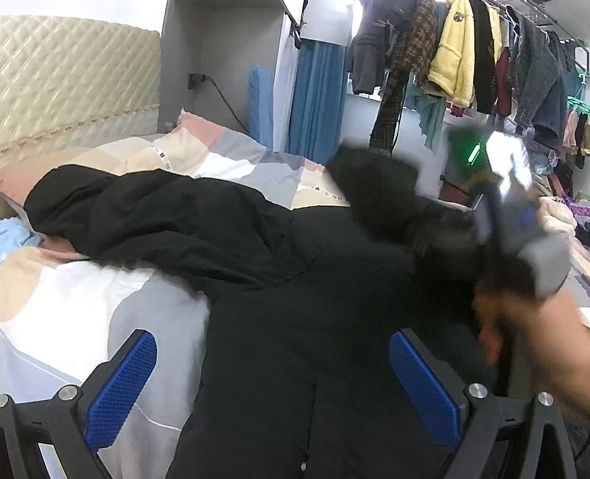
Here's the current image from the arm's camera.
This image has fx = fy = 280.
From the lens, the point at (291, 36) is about 4.3 feet away.
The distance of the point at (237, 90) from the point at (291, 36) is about 1.6 feet.
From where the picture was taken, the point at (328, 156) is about 7.2 feet away.
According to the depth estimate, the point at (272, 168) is 2.8 feet from the camera.
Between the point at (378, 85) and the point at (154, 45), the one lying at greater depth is the point at (378, 85).
